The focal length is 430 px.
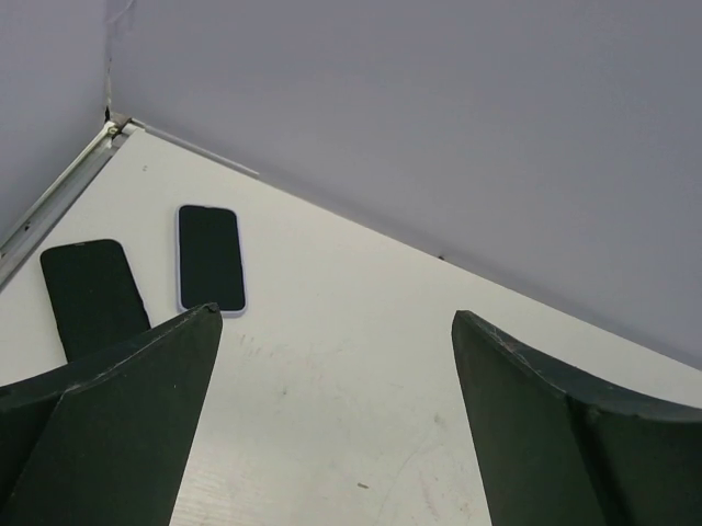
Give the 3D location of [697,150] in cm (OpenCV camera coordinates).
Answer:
(39.8, -13.4, 48.7)

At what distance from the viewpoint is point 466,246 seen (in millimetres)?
668

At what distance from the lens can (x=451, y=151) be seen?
54.0 cm

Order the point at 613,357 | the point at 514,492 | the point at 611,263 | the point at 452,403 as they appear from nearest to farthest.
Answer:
the point at 514,492 < the point at 452,403 < the point at 611,263 < the point at 613,357

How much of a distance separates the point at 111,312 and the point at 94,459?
38.8cm

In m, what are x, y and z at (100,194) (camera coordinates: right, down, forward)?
(-0.288, -0.085, 0.496)

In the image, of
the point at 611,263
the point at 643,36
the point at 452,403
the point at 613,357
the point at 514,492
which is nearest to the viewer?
the point at 514,492

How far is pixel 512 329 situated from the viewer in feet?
2.165

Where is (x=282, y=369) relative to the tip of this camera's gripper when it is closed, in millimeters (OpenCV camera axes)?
(-68, 95, 324)

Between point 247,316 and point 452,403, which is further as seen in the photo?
point 452,403

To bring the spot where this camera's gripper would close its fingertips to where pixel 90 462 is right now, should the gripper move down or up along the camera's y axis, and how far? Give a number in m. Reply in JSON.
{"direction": "down", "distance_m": 0.019}

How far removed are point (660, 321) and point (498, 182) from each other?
1.422 ft

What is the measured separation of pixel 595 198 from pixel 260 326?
457 millimetres

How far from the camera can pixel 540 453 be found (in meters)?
0.081

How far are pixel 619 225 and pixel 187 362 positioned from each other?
0.633m

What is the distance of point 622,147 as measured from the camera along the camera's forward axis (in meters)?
0.498

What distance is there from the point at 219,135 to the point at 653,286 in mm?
691

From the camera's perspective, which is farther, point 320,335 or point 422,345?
point 422,345

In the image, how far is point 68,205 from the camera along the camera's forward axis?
1.572 feet

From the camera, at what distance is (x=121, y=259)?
0.455 meters

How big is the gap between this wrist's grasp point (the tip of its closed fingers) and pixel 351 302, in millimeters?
414

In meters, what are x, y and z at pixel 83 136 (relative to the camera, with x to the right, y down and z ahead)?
(-0.330, -0.164, 0.532)

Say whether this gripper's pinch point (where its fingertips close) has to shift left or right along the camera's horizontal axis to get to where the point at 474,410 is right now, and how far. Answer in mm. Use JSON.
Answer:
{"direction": "right", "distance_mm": 42}

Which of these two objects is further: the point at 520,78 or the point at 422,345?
the point at 422,345

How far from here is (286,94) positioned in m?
0.514

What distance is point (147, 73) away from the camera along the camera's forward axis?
522 millimetres

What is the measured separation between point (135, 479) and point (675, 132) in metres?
0.594
